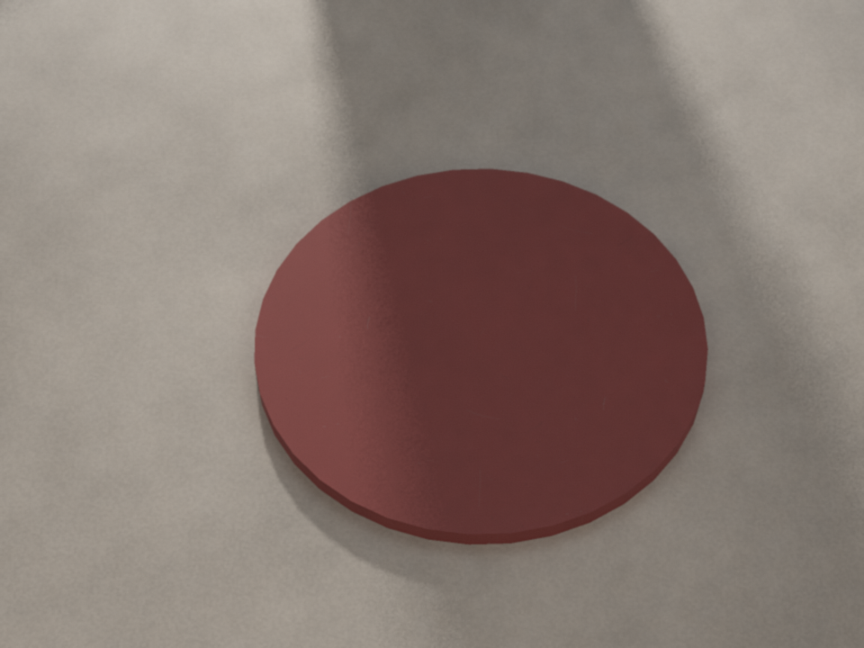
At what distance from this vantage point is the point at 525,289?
447mm

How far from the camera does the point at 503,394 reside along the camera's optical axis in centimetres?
43.1

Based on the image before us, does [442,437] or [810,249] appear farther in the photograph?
[810,249]

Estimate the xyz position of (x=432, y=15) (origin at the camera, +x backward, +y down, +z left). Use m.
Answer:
(-0.503, -0.074, 0.000)

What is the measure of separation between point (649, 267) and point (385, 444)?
0.07m

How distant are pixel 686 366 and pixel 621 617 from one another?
0.06 metres

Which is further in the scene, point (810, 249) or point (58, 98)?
point (58, 98)

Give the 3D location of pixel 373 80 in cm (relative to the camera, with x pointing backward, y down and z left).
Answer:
(-49.0, -5.7, 1.4)

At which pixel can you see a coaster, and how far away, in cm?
[481, 356], 43.7 cm

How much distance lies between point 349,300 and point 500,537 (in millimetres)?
66

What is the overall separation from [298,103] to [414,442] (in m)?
0.10

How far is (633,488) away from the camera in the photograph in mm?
417

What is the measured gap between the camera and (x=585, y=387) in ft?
1.42

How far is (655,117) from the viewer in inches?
18.98

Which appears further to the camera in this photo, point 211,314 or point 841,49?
point 841,49

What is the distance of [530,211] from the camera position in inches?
18.12

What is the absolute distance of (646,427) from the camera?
42.6 cm

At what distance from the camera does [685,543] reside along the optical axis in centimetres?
41.4
